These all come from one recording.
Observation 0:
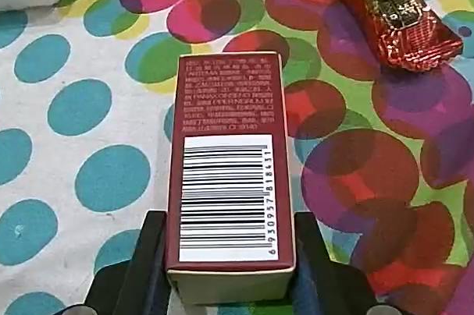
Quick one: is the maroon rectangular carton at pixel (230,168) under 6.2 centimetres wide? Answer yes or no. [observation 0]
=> yes
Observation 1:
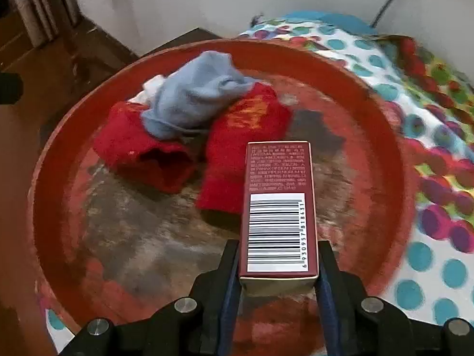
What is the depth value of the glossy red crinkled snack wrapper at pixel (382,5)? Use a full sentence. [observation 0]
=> The camera is separated from the glossy red crinkled snack wrapper at pixel (382,5) by 15.1 centimetres.
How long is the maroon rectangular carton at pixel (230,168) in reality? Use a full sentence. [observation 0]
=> Measured along its longest side, the maroon rectangular carton at pixel (230,168) is about 6.5 centimetres.
